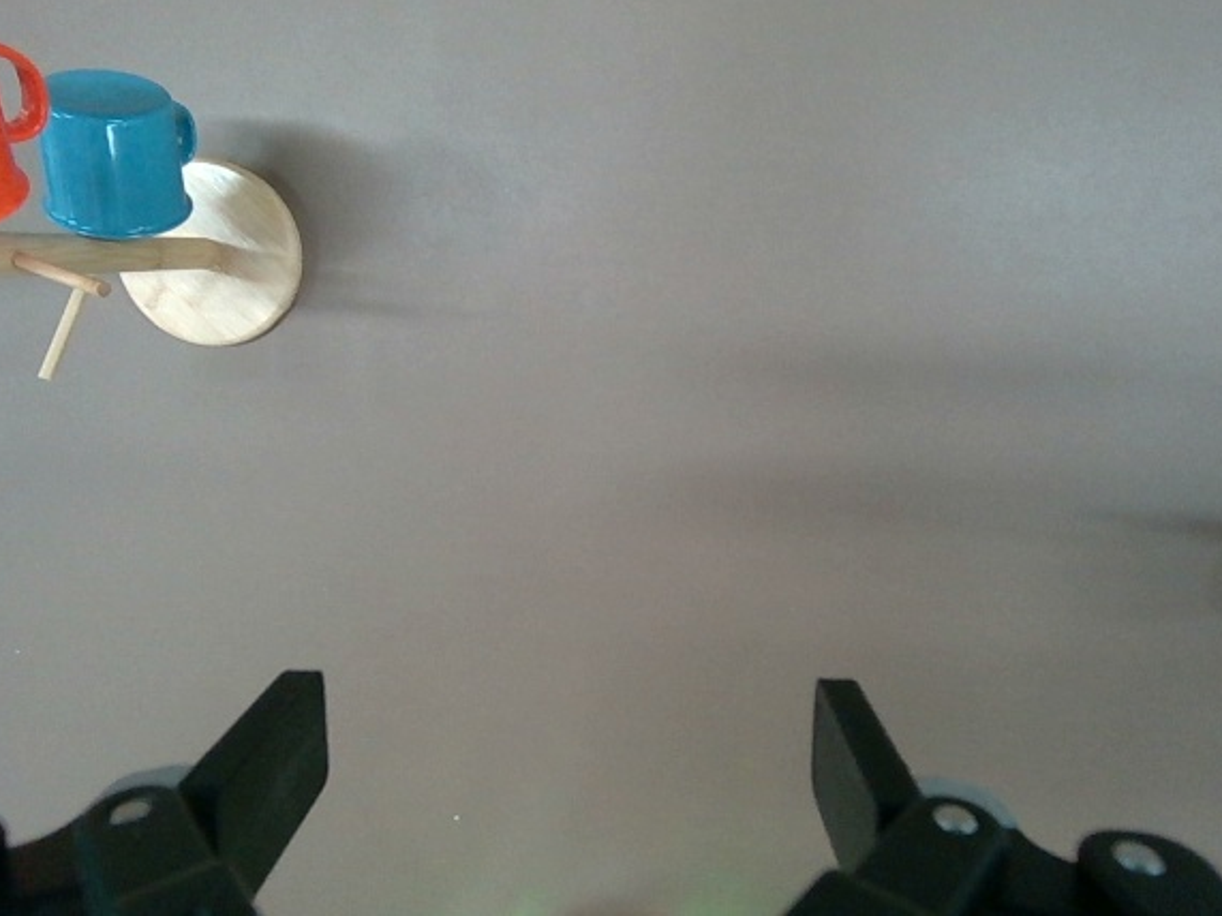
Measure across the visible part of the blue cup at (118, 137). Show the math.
Physical span ~ 8.9 cm
Edges: (118, 73), (118, 238)
Span in the image = 238 - 73 = 165 px
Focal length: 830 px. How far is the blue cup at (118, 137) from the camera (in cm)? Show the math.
Depth = focal length * physical span / span in the image = 830 * 8.9 / 165 = 44.8 cm
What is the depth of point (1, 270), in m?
0.388
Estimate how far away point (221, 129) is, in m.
0.580
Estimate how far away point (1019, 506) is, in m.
0.625
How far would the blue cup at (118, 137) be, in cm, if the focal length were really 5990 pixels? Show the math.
Depth = focal length * physical span / span in the image = 5990 * 8.9 / 165 = 323.1 cm
